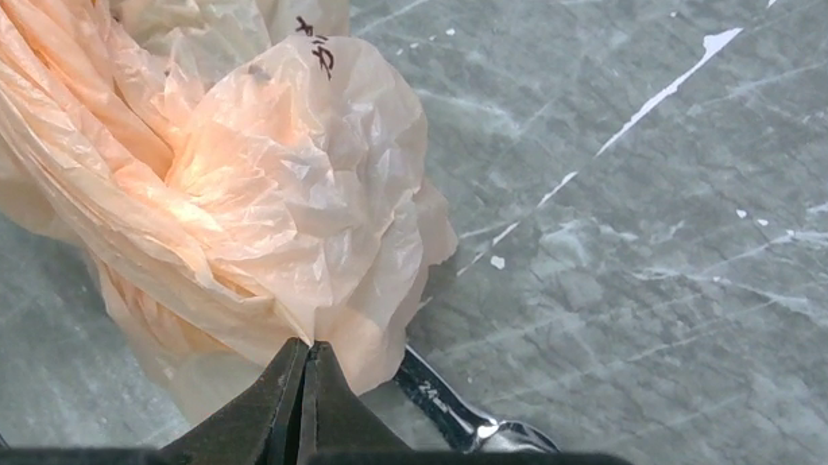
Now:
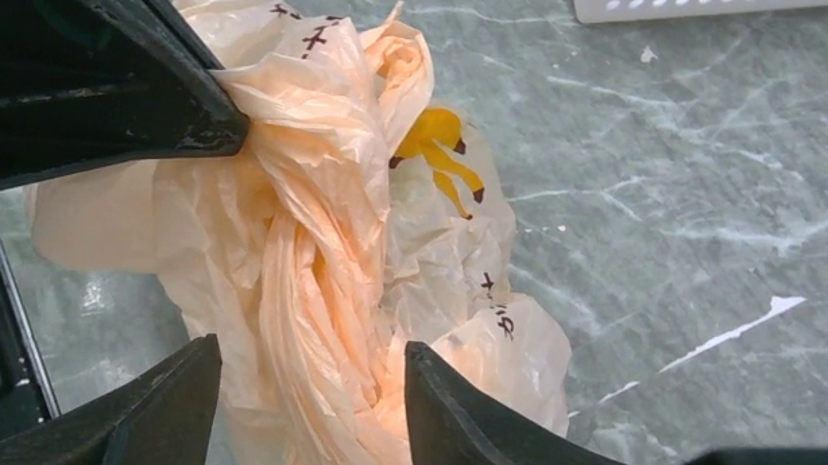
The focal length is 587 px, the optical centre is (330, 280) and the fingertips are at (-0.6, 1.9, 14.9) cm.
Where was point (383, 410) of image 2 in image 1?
[176, 172]
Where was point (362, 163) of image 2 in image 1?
out of view
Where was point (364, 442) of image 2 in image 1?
[133, 195]
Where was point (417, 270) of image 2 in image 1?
[195, 9]
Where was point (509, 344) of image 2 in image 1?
[325, 80]
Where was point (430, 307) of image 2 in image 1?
[228, 58]
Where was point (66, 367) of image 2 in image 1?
out of view
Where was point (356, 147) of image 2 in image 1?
out of view
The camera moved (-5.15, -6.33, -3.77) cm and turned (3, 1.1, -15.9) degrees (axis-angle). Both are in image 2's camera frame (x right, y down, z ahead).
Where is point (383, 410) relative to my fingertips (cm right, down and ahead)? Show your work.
Match in image 1: (176, 172)
Lens distortion: small
With the camera's turn undone = (176, 172) rotated by (-3, -1.1, 15.9) degrees = (197, 163)
Disparity in y = 163 - 410 = -247 px
Pixels from centre = 163 - 280 = -117 px
Depth = (focal length * move down - pixels from centre * move ahead) / disparity = (587 * (-6.33) - (-117) * (-3.77)) / (-247) = (-3715.71 - 441.09) / (-247) = -4156.8 / (-247) = 16.8 cm
Right of the camera = (x - centre x) * depth / focal length = (383 - 330) * 16.8 / 587 = 1.5 cm
Down from the camera = (y - centre y) * depth / focal length = (410 - 280) * 16.8 / 587 = 3.7 cm
Offset = (right, down, depth) - fingertips = (1.5, 3.7, 16.8) - (-0.6, 1.9, 14.9) = (2.1, 1.8, 1.9) cm
Between the fingers? no
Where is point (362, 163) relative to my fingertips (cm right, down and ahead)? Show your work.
Match in image 1: out of view, so can't triangulate
Estimated depth ~ 14.8 cm
Right of the camera = (x - centre x) * depth / focal length = (362 - 330) * 14.8 / 587 = 0.8 cm
Down from the camera = (y - centre y) * depth / focal length = (163 - 280) * 14.8 / 587 = -2.9 cm
Offset = (right, down, depth) - fingertips = (0.8, -2.9, 14.8) - (-0.6, 1.9, 14.9) = (1.4, -4.8, -0.1) cm
Between the fingers? no
